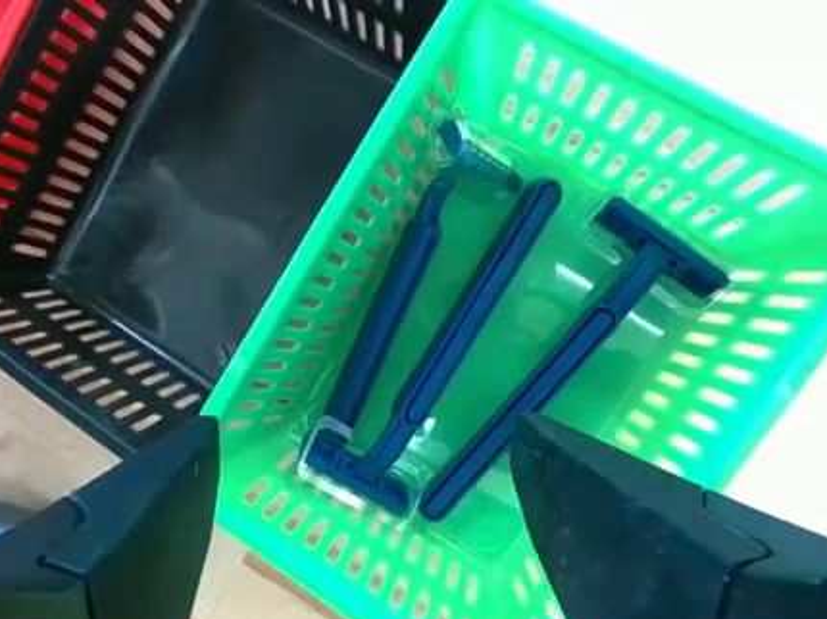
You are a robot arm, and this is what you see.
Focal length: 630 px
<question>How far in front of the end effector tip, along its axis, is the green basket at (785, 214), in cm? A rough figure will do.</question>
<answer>6 cm</answer>
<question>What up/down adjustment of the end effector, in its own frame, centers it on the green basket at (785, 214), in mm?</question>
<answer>up: 32 mm</answer>
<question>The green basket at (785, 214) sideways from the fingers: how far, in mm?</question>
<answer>right: 104 mm</answer>
